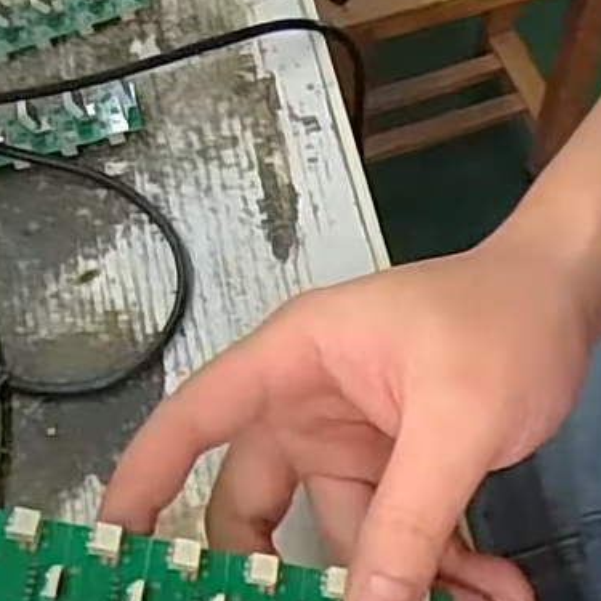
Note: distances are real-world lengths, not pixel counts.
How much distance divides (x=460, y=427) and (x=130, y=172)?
192 mm

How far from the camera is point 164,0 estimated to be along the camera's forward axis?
1.340 ft

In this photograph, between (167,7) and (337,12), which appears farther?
(337,12)

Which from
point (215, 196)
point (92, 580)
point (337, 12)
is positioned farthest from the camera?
point (337, 12)

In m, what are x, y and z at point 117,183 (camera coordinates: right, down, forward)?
(-0.073, -0.047, 0.367)

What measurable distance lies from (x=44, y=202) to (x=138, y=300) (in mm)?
61

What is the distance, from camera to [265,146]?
373 mm

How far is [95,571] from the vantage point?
0.231 m

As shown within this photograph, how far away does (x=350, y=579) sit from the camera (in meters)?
0.241

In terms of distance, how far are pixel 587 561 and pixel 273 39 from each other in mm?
259

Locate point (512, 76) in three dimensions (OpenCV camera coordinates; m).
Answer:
(0.255, -0.271, 1.126)

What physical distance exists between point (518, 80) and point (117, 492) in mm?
986

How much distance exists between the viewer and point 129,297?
34.9cm

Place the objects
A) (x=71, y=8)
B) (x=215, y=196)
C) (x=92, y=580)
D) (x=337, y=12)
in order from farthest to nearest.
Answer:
(x=337, y=12), (x=71, y=8), (x=215, y=196), (x=92, y=580)

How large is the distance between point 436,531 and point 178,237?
168 millimetres

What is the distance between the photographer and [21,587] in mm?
224

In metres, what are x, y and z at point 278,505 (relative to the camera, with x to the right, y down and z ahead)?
(-0.006, 0.057, 0.267)

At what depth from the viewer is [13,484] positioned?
31.9cm

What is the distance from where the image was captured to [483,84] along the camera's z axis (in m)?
1.120

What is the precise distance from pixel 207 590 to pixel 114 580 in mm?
23

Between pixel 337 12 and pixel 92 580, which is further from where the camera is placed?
pixel 337 12

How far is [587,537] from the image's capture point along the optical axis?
0.412 meters
